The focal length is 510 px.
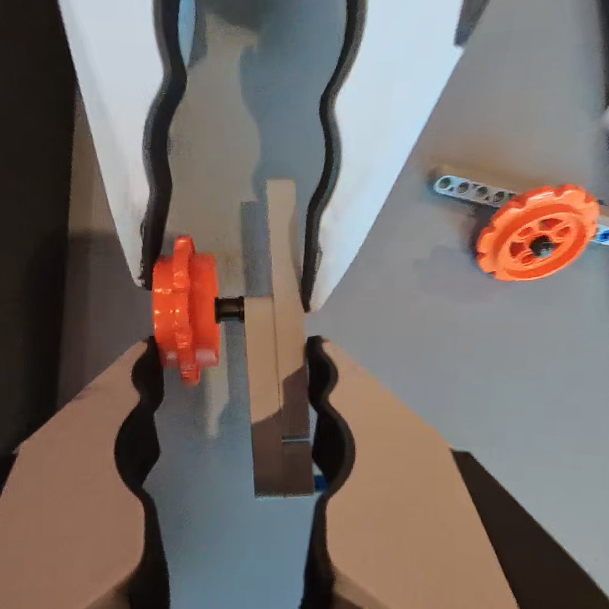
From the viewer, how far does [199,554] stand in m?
0.147

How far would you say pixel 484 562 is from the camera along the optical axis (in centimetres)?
7.1

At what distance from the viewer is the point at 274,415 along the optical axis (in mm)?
130

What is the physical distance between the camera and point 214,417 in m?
0.160

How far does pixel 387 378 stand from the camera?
19.0 centimetres

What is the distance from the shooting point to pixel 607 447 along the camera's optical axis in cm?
22.4

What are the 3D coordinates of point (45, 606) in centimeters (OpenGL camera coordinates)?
(-3.4, -4.0, -5.8)

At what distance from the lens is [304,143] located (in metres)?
0.199

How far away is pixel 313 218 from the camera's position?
0.409 feet

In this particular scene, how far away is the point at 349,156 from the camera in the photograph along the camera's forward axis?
0.392 ft
